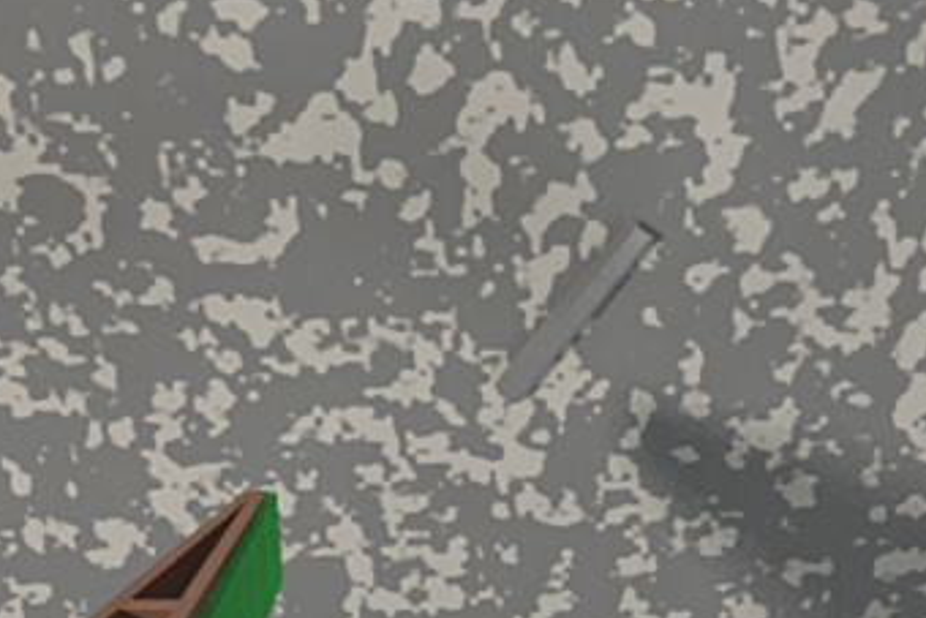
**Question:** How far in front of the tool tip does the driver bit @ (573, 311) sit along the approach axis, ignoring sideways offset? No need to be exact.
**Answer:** 0.10 metres

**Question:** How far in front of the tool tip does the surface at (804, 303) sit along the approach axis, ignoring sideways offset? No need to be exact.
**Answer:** 0.10 metres

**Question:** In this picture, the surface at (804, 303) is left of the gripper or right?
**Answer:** right

